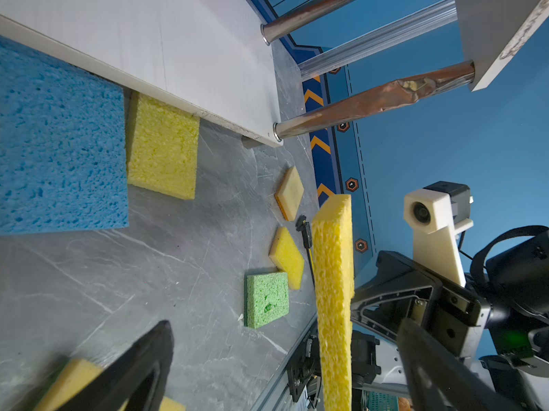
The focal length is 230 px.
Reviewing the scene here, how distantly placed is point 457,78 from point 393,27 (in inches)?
22.18

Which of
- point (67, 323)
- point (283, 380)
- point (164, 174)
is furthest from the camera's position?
point (283, 380)

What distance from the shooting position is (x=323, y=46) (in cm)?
74.8

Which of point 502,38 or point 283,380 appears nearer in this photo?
point 502,38

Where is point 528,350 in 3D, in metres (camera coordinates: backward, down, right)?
(-0.222, 0.137, 0.258)

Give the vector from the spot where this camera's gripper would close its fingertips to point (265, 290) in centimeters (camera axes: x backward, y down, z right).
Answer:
(-28.1, 7.9, -1.9)

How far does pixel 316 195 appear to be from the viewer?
0.749 m

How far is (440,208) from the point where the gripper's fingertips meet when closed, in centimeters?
17.0

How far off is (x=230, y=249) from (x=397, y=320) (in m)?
0.228

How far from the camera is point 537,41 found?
551 mm

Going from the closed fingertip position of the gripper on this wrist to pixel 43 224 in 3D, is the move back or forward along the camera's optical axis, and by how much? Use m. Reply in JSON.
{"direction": "forward", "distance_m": 0.066}

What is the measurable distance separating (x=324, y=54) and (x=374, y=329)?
0.823 metres

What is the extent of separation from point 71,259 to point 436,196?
29.5 cm

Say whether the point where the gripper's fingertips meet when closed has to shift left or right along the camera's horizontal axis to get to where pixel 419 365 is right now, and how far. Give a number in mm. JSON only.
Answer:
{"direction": "right", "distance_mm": 48}

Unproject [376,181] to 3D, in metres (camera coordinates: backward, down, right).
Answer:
(-0.747, -0.075, 0.339)

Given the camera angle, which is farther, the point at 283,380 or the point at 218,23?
the point at 283,380

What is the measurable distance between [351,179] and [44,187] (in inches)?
29.65

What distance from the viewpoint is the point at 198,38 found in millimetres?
244

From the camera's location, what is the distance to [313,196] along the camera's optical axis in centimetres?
72.0

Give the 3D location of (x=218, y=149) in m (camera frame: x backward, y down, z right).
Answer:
(-0.350, -0.079, -0.083)

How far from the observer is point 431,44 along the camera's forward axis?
658 millimetres

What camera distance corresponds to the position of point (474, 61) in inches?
10.04

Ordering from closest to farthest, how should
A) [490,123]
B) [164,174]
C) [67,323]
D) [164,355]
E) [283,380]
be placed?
1. [164,355]
2. [67,323]
3. [164,174]
4. [283,380]
5. [490,123]

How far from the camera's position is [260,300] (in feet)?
1.191

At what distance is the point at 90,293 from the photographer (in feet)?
0.633

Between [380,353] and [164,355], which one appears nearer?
[164,355]

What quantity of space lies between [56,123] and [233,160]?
224mm
